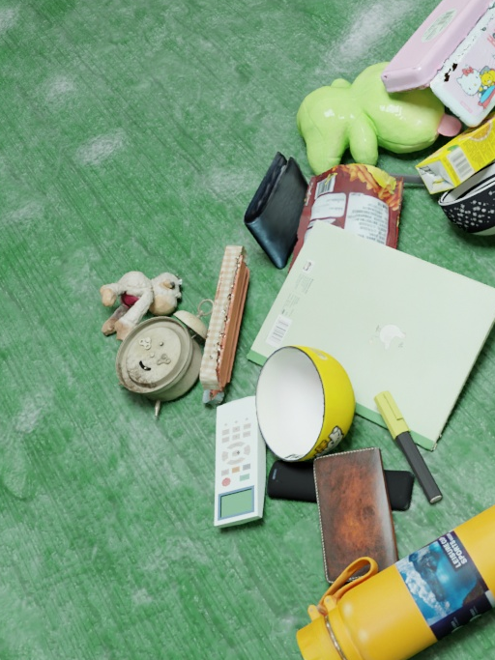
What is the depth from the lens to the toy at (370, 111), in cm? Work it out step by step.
Edges: (305, 145), (442, 104)
Real span across the line of sight ≈ 18.0 cm
Span in the image = √((442 - 305)² + (145 - 104)²) = 143 px
Focal length ≈ 890 px
Distance = focal length × real span / span in the image = 890 × 18.0 / 143 = 112.0 cm
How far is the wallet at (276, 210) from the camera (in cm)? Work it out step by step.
Edges: (296, 162), (261, 247)
Real span across the line of sight ≈ 11.1 cm
Span in the image = √((296 - 261)² + (247 - 162)²) = 92 px
Distance = focal length × real span / span in the image = 890 × 11.1 / 92 = 107.4 cm
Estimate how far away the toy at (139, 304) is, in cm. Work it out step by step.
Edges: (101, 327), (181, 286)
Real span across the line of sight ≈ 10.8 cm
Span in the image = √((181 - 101)² + (327 - 286)²) = 90 px
Distance = focal length × real span / span in the image = 890 × 10.8 / 90 = 106.8 cm
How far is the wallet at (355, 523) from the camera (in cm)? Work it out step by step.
Edges: (359, 449), (377, 569)
Real span across the line of sight ≈ 11.7 cm
Span in the image = √((377 - 359)² + (569 - 449)²) = 121 px
Distance = focal length × real span / span in the image = 890 × 11.7 / 121 = 86.1 cm
